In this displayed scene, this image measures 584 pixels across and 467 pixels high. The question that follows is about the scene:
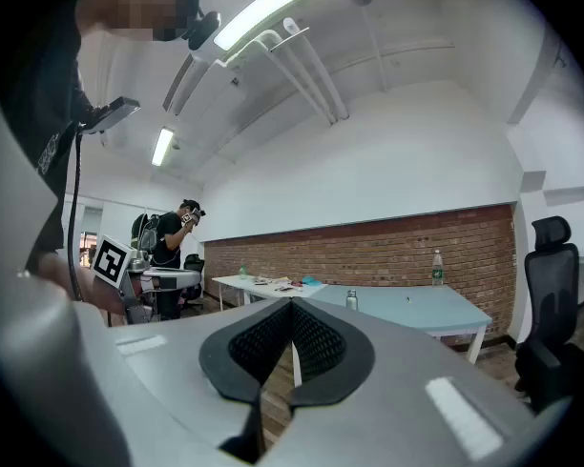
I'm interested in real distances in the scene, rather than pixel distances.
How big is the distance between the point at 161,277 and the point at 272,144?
2466 millimetres

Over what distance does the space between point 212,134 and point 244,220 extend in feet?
5.389

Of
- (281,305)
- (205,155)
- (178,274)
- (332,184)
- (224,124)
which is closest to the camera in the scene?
(281,305)

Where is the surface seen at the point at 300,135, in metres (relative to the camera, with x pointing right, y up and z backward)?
(0.111, 1.374, -1.810)

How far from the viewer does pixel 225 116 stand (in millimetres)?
1729

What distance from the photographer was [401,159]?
1.066 m

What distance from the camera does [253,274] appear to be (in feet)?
7.284

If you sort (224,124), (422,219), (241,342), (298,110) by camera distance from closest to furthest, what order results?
1. (241,342)
2. (422,219)
3. (298,110)
4. (224,124)

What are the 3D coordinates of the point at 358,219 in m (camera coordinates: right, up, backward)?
(0.617, 0.130, -1.274)

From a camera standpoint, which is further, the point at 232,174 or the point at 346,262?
the point at 232,174

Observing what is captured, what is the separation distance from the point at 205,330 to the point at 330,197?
1534 millimetres

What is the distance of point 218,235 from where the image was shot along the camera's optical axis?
278.6 centimetres

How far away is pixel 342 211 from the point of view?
137.9cm

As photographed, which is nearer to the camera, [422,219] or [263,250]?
[422,219]

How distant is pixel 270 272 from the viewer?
79.00 inches

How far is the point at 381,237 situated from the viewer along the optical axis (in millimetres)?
1246

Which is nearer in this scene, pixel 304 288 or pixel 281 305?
pixel 281 305

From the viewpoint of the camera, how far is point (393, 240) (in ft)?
3.861

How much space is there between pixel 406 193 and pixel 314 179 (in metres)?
0.970

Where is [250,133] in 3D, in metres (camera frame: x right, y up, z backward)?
(-0.689, 1.652, -2.082)

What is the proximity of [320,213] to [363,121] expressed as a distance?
1.196 meters

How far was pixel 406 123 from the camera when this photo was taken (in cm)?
101.9

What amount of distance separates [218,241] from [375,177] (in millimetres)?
3123
